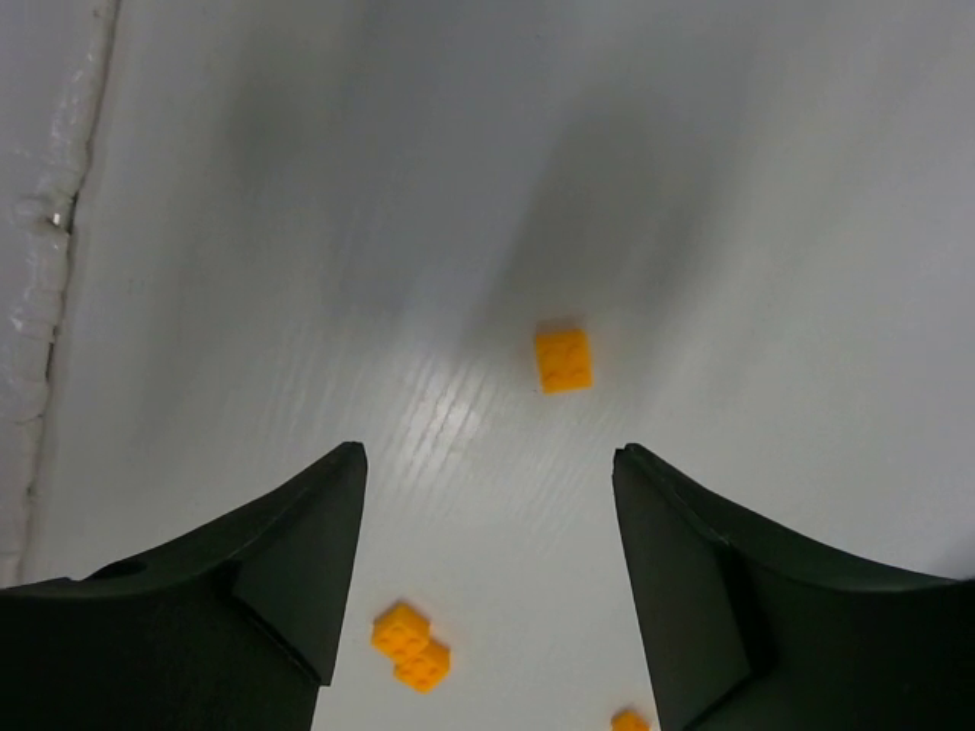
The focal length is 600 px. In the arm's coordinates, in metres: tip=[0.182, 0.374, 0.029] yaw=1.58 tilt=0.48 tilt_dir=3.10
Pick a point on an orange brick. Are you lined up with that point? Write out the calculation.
Orange brick: pixel (564, 360)
Going straight down, the gripper lands at: (484, 385)
Offset right in the image ~ 0.025 m
Offset up in the image ~ 0.010 m
Image right, in the arm's axes = (cos(yaw), sin(yaw)) = (cos(1.58), sin(1.58)) = (-0.009, 1.000)
Image up, in the arm's axes = (-sin(yaw), cos(yaw)) = (-1.000, -0.009)
Move = offset right * image right + offset up * image up = 0.025 * (-0.009, 1.000) + 0.010 * (-1.000, -0.009) = (-0.010, 0.025) m
Goal = tip + move = (0.182, 0.374) + (-0.010, 0.025) = (0.172, 0.399) m
Distance to move = sqrt((-0.010)**2 + 0.025**2) = 0.027 m
Lined up (within 0.02 m)? 0.027 >= 0.02, so no
